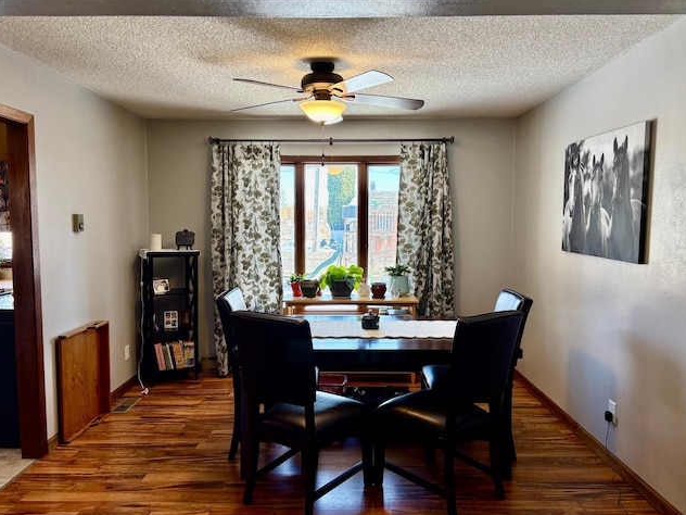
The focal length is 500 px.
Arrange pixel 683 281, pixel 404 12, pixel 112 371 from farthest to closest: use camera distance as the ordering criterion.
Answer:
pixel 112 371 > pixel 683 281 > pixel 404 12

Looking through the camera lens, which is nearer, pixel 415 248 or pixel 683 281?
pixel 683 281

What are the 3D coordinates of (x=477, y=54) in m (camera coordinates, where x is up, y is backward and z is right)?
(1.12, -2.75, 0.74)

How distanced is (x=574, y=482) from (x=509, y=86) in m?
2.51

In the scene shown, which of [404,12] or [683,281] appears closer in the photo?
[404,12]

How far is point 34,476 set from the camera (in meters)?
2.74

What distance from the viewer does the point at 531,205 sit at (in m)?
4.14

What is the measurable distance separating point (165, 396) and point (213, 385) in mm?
427

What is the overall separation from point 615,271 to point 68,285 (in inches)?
132

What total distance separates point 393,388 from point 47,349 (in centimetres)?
220

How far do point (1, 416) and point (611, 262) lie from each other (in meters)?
3.75

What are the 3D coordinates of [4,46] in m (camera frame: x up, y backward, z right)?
(1.11, -2.61, -1.78)

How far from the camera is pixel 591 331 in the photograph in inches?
120

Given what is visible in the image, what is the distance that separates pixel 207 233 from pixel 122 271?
2.83ft

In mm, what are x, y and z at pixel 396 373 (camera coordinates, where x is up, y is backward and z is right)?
(-962, -4121, 447)

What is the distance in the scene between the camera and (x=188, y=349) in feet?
14.3

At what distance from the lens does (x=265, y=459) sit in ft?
9.66

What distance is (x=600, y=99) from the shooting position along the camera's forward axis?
298cm

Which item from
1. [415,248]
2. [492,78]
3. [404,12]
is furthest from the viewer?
[415,248]

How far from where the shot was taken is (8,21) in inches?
89.2

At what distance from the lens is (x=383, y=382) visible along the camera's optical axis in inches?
156

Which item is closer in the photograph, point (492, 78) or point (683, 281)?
point (683, 281)

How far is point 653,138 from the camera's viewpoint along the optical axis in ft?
8.01
